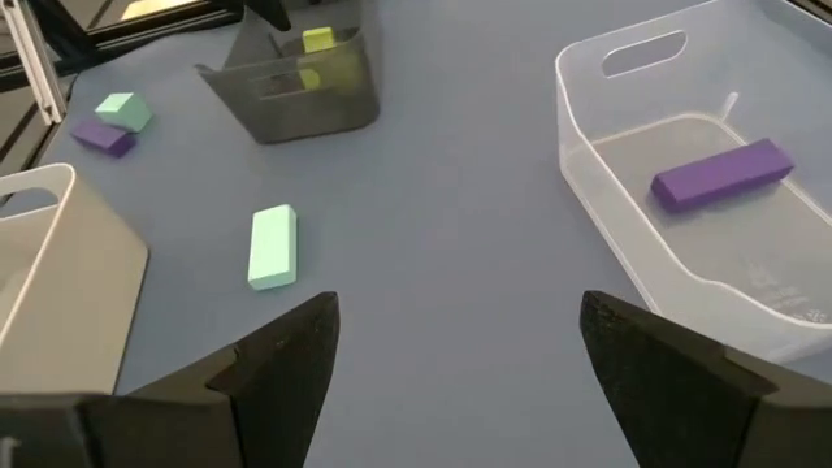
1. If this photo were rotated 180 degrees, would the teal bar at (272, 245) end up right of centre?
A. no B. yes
B. yes
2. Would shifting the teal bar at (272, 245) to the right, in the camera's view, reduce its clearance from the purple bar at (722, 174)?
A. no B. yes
B. yes
